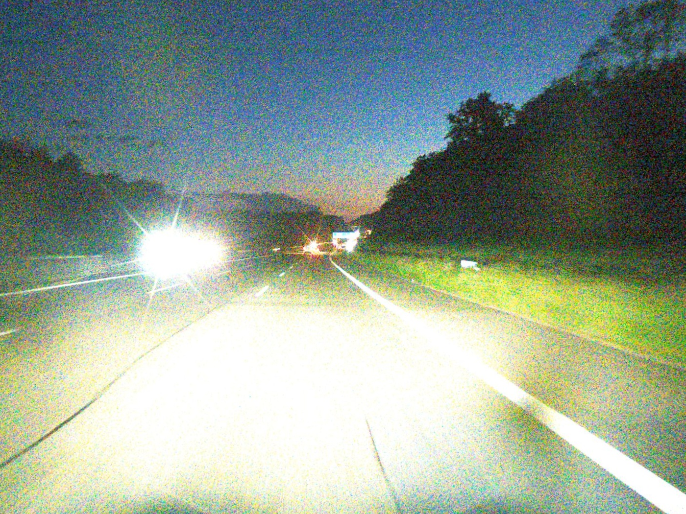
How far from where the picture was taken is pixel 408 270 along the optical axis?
45919mm

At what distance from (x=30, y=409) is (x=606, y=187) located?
2488 centimetres

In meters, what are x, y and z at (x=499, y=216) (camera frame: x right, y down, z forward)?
(8.66, -2.15, 44.04)

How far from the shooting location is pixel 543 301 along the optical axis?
63.8 feet

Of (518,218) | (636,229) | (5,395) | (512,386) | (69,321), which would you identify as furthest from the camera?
(518,218)

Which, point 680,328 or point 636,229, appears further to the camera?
point 636,229

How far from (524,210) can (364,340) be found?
26.7m

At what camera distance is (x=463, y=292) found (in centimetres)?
2722

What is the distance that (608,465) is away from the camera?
19.2 feet

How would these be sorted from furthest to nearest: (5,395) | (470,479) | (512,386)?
(512,386), (5,395), (470,479)

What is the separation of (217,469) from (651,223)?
20.7 meters

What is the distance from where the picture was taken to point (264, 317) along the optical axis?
1744 cm

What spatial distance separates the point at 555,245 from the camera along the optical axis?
31.2 metres

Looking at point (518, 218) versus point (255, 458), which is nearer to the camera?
point (255, 458)

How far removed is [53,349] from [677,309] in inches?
385

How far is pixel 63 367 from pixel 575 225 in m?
24.4

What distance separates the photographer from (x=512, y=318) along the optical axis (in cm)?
1868

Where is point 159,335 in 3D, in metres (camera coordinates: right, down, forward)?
(-3.19, 1.30, 13.71)

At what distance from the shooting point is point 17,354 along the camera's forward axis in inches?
434

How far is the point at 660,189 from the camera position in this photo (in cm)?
2254

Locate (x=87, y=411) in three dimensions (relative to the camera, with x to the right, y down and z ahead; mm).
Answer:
(-2359, 1369, 7299)

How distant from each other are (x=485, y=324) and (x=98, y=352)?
8.69 metres

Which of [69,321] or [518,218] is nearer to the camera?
[69,321]
